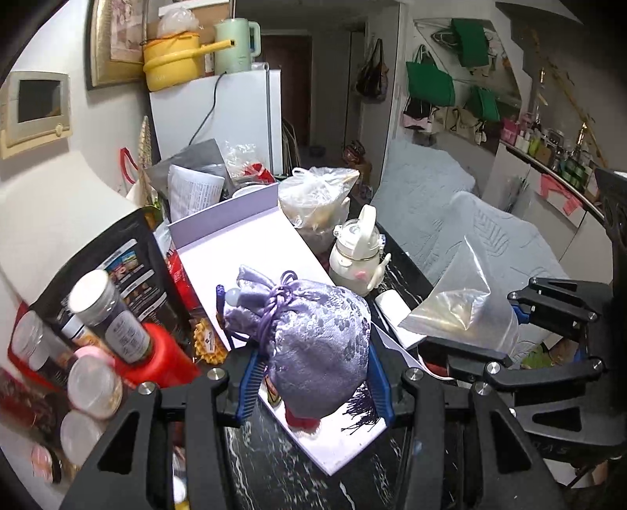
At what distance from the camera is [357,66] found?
208.2 centimetres

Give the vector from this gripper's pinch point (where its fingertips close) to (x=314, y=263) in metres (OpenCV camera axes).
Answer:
(0.004, -0.040, 0.326)

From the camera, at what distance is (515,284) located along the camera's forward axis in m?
0.427

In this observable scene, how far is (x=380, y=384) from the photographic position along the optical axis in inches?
3.06

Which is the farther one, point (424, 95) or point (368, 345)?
point (424, 95)

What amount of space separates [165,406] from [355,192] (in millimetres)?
2464

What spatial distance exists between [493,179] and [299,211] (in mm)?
1636

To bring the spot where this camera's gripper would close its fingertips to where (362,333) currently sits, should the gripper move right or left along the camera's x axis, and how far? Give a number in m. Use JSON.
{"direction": "right", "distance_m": 0.021}

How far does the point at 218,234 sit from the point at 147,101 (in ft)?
2.969

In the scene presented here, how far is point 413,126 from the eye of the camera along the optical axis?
1.555 meters

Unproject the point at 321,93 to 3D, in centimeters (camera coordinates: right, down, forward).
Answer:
(12.9, -253.5, 288.6)

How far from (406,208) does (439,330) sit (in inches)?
34.16

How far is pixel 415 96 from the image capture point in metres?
1.369

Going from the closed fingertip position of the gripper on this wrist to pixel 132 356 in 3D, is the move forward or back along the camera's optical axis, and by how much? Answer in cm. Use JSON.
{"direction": "forward", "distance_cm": 7.8}

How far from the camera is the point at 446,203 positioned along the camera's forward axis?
0.718 m

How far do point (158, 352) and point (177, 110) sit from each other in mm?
854

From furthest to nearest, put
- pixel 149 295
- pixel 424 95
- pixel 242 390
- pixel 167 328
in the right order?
pixel 424 95 > pixel 167 328 > pixel 149 295 > pixel 242 390

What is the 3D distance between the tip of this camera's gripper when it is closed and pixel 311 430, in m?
0.289

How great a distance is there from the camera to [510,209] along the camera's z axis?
1183 mm

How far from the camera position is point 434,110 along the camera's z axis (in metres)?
1.488

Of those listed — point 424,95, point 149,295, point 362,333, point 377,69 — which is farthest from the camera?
point 377,69

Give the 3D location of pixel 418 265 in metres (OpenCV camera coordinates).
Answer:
(0.381, -0.001, 0.809)

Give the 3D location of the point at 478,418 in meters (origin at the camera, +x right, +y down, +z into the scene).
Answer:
(0.051, 0.047, 0.050)

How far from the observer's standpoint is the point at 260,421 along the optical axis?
12.76 inches

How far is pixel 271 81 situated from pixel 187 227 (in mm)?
723

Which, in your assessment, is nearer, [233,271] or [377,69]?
[233,271]

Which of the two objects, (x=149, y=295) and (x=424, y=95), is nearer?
(x=149, y=295)
